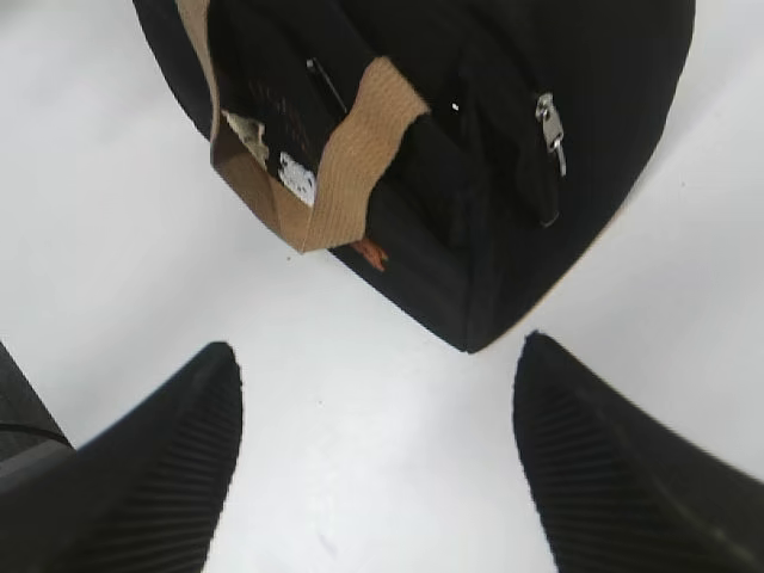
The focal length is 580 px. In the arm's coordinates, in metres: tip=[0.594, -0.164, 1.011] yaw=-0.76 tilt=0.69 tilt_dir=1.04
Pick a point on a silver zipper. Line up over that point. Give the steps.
Silver zipper: pixel (547, 114)
Spot straight below the gripper: (444, 399)
Error right in the picture ≈ 0.050 m
Error up in the picture ≈ 0.101 m
Picture right, in the arm's axes = (cos(yaw), sin(yaw)) = (cos(-0.76), sin(-0.76)) = (0.725, -0.689)
Picture up, in the arm's axes = (-sin(yaw), cos(yaw)) = (0.689, 0.725)
Move = error right × picture right + error up × picture up = 0.050 × (0.725, -0.689) + 0.101 × (0.689, 0.725) = (0.106, 0.039) m
New position = tip + move = (0.594, -0.164) + (0.106, 0.039) = (0.700, -0.125) m
Length of the move = √(0.106² + 0.039²) = 0.113 m
Already lined up (within 0.02 m)? 0.113 ≥ 0.02, so no
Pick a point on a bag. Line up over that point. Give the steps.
Bag: pixel (513, 114)
Spot straight below the gripper: (444, 399)
Error right in the picture ≈ 0.038 m
Error up in the picture ≈ 0.098 m
Picture right, in the arm's axes = (cos(yaw), sin(yaw)) = (cos(-0.76), sin(-0.76)) = (0.725, -0.689)
Picture up, in the arm's axes = (-sin(yaw), cos(yaw)) = (0.689, 0.725)
Move = error right × picture right + error up × picture up = 0.038 × (0.725, -0.689) + 0.098 × (0.689, 0.725) = (0.095, 0.045) m
New position = tip + move = (0.594, -0.164) + (0.095, 0.045) = (0.689, -0.119) m
Length of the move = √(0.095² + 0.045²) = 0.105 m
Already lined up (within 0.02 m)? 0.105 ≥ 0.02, so no
